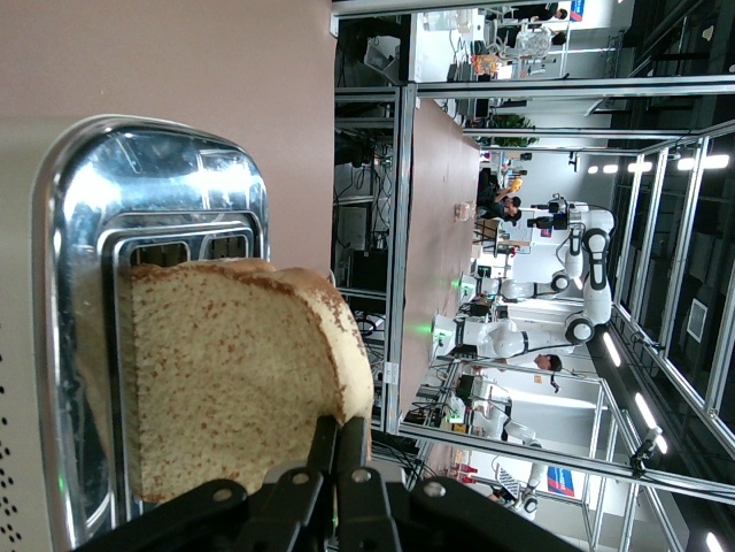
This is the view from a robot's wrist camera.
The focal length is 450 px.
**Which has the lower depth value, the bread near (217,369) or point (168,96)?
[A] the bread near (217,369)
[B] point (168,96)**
[A] the bread near (217,369)

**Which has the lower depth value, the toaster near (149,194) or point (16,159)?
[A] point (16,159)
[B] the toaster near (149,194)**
[A] point (16,159)

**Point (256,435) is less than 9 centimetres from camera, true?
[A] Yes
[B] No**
[B] No

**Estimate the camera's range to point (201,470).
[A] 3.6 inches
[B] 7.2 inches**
[B] 7.2 inches

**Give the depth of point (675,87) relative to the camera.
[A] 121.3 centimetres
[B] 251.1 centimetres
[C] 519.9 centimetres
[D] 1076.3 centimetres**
[A] 121.3 centimetres

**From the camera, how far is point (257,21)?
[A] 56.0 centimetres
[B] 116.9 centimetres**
[A] 56.0 centimetres

